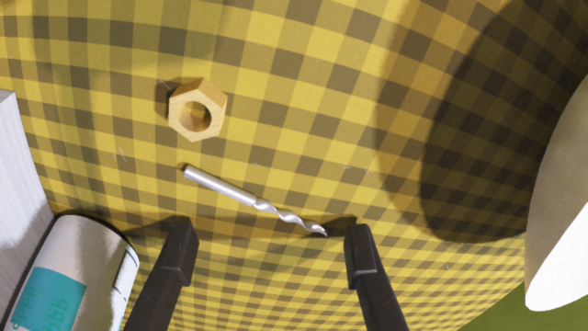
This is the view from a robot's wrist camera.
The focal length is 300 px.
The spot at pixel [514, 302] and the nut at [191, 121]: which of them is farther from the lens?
the spot at pixel [514, 302]
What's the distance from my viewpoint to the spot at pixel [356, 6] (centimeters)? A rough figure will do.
7cm
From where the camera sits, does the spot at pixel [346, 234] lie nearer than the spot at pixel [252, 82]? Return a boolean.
false
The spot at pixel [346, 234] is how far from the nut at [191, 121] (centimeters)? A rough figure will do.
7cm
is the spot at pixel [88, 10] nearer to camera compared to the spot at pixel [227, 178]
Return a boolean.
true
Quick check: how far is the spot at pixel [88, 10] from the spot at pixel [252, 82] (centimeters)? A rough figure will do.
6cm
